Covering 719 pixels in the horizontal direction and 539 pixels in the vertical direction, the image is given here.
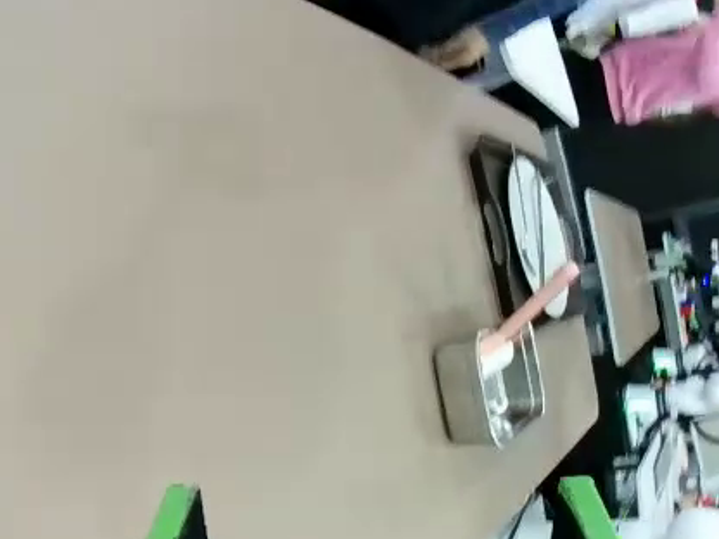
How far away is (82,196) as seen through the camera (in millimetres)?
342

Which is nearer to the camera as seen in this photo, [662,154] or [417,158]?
[417,158]

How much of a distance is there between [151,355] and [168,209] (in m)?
0.097

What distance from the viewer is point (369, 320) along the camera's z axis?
55.8 cm

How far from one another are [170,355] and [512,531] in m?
0.888

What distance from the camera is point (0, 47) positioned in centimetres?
30.8

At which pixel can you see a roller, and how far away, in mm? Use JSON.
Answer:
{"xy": [498, 353], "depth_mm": 669}

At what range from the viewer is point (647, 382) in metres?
2.108

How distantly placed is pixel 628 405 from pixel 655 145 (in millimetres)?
2891

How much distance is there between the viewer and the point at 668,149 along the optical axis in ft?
13.545

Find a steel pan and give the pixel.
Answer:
[488,403]

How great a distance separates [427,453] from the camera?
594 mm

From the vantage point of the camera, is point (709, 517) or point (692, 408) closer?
point (709, 517)

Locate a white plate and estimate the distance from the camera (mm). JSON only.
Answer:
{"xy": [533, 221], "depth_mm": 980}

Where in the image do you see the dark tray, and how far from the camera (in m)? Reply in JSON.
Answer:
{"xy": [491, 185], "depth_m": 0.883}

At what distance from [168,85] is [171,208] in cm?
9.2

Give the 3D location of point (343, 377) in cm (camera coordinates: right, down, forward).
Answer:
(-1.4, 8.9, 51.0)

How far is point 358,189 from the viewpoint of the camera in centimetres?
59.2

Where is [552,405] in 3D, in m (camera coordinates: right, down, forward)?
(0.300, 0.208, 0.927)

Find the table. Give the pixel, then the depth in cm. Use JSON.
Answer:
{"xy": [80, 246], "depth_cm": 33.4}

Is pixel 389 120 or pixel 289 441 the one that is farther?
pixel 389 120

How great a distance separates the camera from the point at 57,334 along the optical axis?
31.0cm
